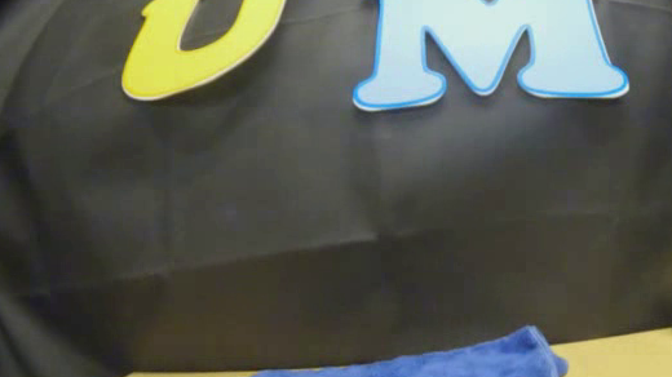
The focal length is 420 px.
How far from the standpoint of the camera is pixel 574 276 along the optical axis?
1.450ft

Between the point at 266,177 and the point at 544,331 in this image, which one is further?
the point at 266,177

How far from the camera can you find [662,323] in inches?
15.63

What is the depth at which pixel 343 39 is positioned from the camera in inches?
23.65

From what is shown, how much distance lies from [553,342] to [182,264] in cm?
54.7

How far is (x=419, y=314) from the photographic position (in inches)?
19.12

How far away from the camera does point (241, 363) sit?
21.51 inches

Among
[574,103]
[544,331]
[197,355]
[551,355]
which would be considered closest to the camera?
[551,355]

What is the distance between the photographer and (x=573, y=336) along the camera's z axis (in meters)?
0.431

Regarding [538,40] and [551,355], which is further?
[538,40]

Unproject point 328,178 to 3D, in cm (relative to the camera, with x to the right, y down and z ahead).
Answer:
(-1.0, -1.5, 54.8)

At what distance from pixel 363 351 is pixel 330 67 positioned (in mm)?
454

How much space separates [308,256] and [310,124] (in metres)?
0.203

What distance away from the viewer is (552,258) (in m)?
0.453

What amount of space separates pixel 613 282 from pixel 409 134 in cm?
35.5

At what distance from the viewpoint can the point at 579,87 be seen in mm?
485

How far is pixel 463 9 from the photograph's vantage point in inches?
22.21

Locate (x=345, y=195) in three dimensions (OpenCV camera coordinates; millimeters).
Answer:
(13, 11, 537)

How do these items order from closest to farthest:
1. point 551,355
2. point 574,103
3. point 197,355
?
1. point 551,355
2. point 574,103
3. point 197,355

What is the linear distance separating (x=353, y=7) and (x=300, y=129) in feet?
0.824

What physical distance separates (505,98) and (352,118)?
8.17 inches

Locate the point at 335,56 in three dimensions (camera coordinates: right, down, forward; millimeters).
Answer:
(-19, -225, 595)

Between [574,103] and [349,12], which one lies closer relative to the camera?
[574,103]
